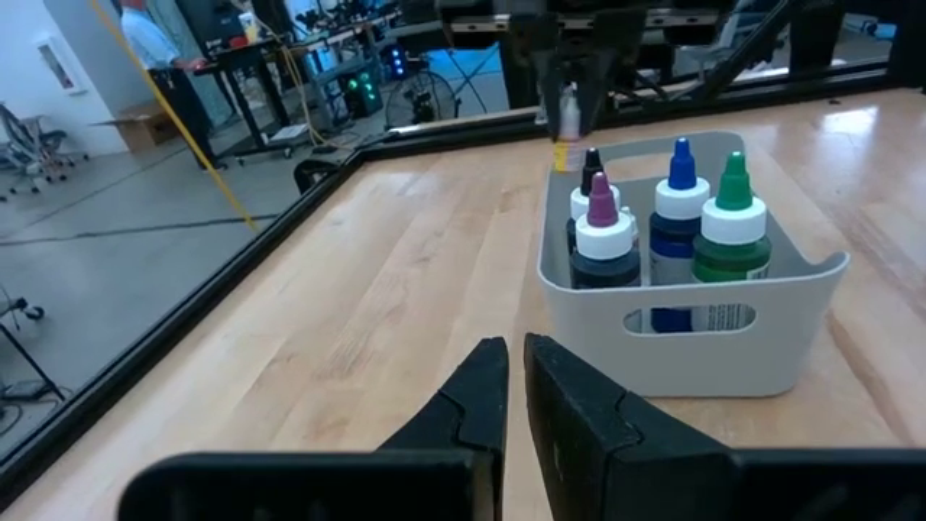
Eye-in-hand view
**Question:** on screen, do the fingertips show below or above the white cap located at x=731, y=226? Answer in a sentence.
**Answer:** The fingertips appear below the white cap located at x=731, y=226 in the picture.

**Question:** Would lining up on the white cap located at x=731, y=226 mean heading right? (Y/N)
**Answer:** Y

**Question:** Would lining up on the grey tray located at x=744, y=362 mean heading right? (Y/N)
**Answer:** Y

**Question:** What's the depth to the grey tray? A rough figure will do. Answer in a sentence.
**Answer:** The depth at the grey tray is 231 mm.

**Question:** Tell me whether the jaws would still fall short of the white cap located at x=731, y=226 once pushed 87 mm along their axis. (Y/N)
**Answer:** Y

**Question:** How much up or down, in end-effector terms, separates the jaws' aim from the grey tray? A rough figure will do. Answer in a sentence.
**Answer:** To line the gripper up with the grey tray in its own frame, it must move 69 mm down.

